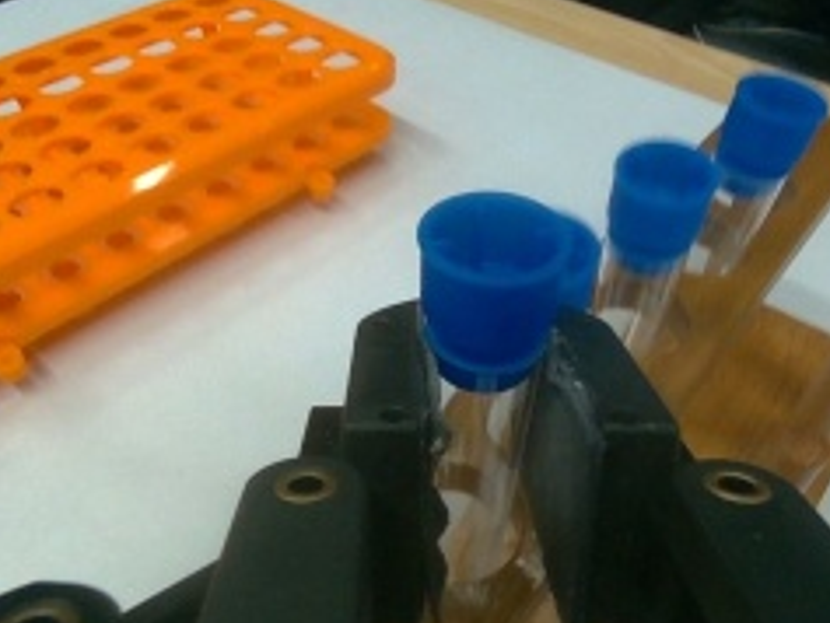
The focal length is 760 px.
**Rotating the image by a half turn, which half holds the blue-capped tube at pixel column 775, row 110, right or left?**
left

**In the picture, if the blue cap at pixel column 492, row 236 slid a little to the right, would the sideways gap between the blue cap at pixel column 492, row 236 and the blue-capped tube widen?**
no

**A helper must lay a rope straight from the camera to one object. Which requires the shortest rope, the blue cap at pixel column 492, row 236 or the blue-capped tube?**
the blue cap

**Moving sideways, through which edge could the orange plastic rack at pixel column 1, row 194 leave the frame after the shorter trip: left or right?**
left

